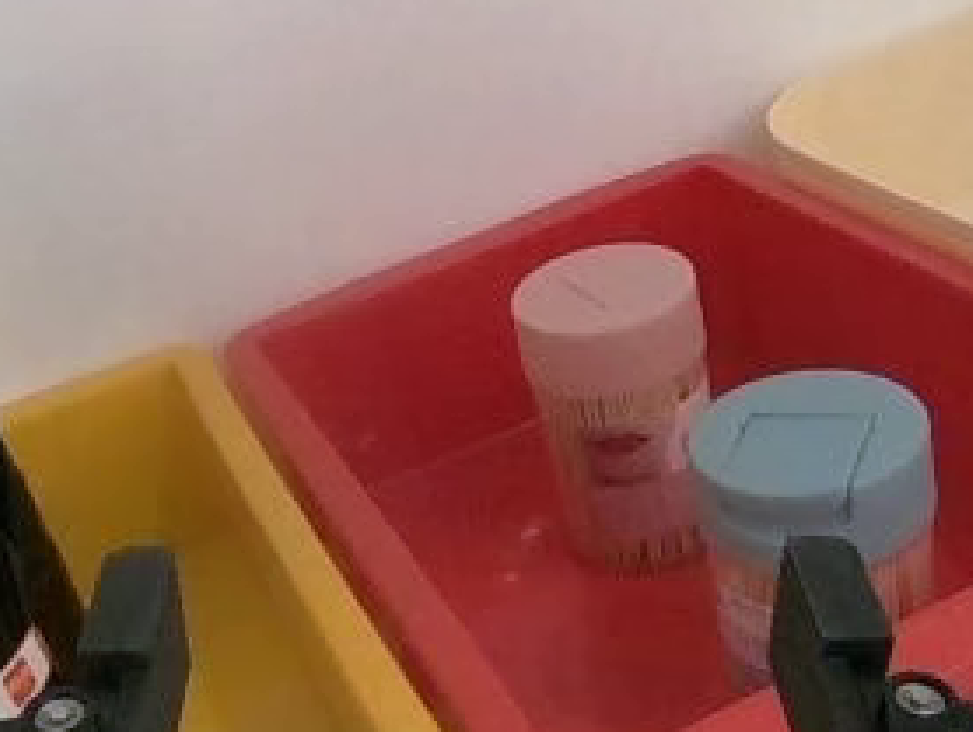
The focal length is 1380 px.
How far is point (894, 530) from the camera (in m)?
0.28
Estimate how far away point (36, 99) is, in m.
0.38
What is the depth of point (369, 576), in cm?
31.4
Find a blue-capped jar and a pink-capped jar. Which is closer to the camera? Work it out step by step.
Blue-capped jar: pixel (806, 450), depth ≈ 29.1 cm
Pink-capped jar: pixel (614, 337), depth ≈ 36.0 cm
Compare the depths: 29.1 < 36.0
Answer: blue-capped jar
